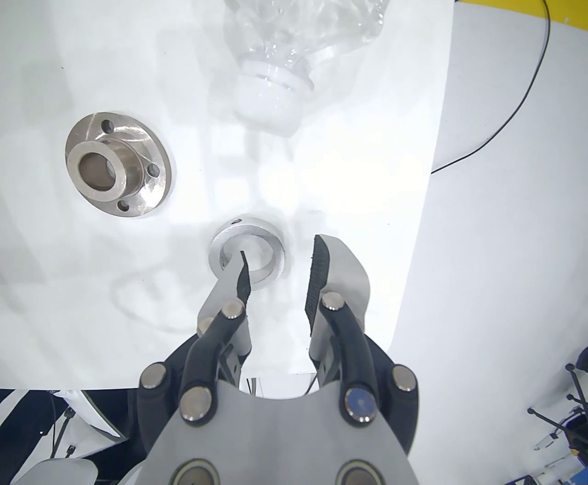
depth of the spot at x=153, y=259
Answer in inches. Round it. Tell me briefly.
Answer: The spot at x=153, y=259 sits about 6 inches away.
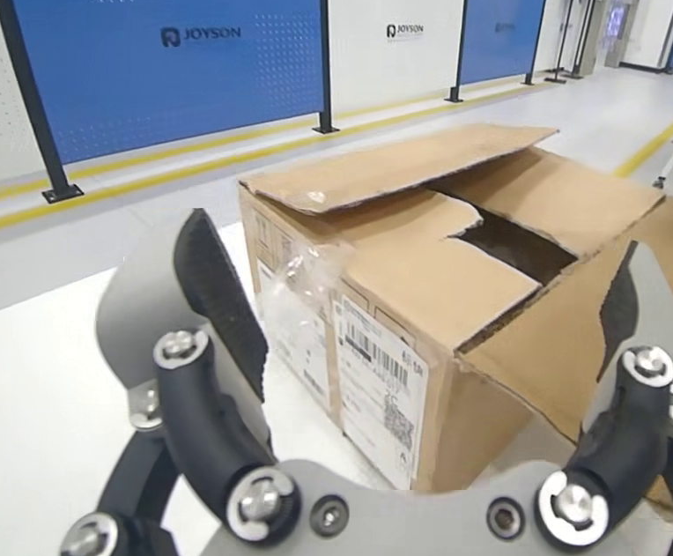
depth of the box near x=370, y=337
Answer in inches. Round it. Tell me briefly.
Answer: The box near x=370, y=337 sits about 10 inches away.
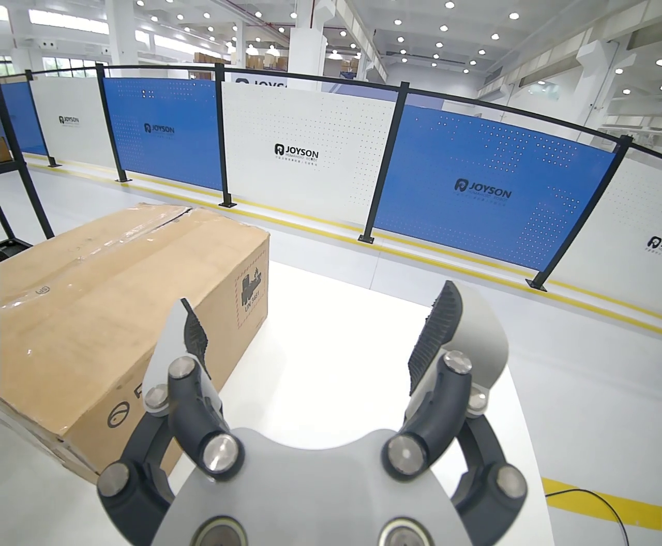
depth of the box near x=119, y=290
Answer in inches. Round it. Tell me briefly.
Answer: The box near x=119, y=290 sits about 9 inches away.
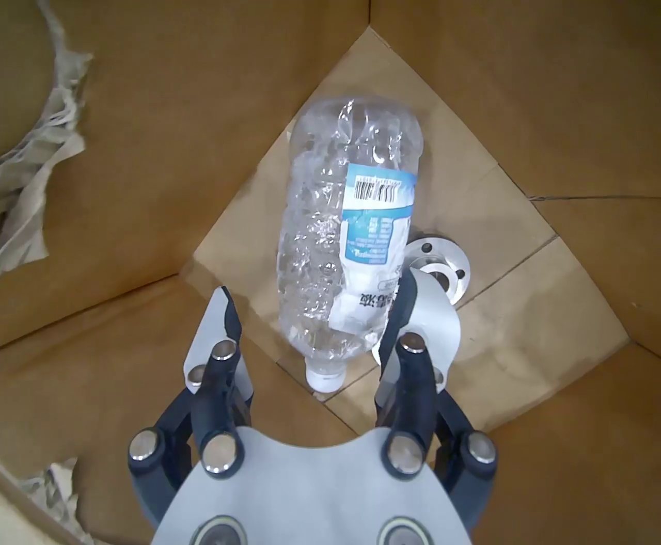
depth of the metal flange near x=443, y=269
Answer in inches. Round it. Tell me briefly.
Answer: The metal flange near x=443, y=269 sits about 6 inches away.
